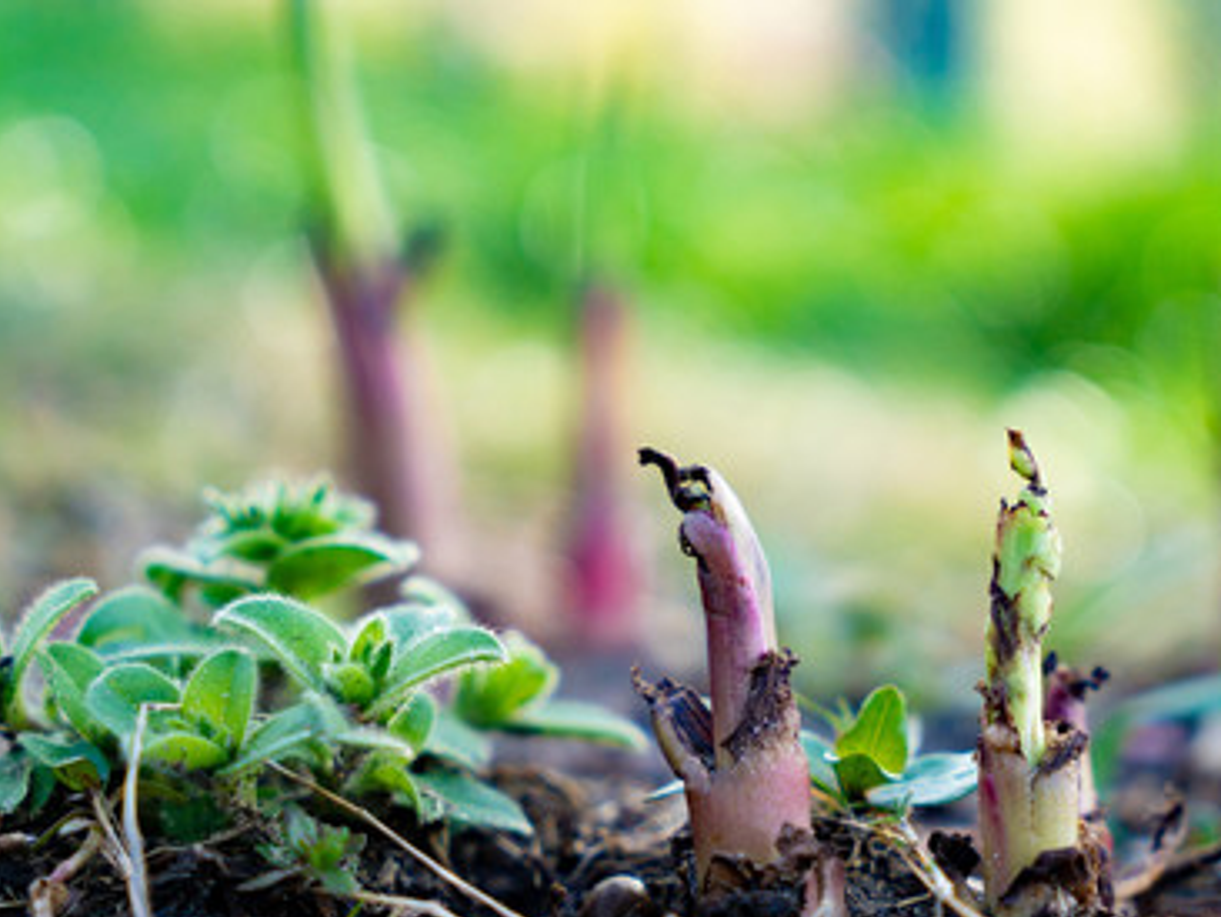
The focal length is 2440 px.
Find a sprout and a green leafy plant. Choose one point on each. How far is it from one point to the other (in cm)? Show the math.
Sprout: at (1022, 725), depth ≈ 31.6 cm
Green leafy plant: at (278, 548), depth ≈ 36.1 cm
Difference in the image plane ≈ 10.7 cm
Depth difference = 36.1 - 31.6 = 4.5 cm
Total distance = sqrt(difference in the image plane^2 + depth difference^2) = sqrt(10.7^2 + 4.5^2) = 11.6 cm
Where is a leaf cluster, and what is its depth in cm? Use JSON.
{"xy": [885, 758], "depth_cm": 33.4}
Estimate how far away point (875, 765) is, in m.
0.334
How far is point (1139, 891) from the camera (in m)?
0.372
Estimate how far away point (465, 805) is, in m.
0.346
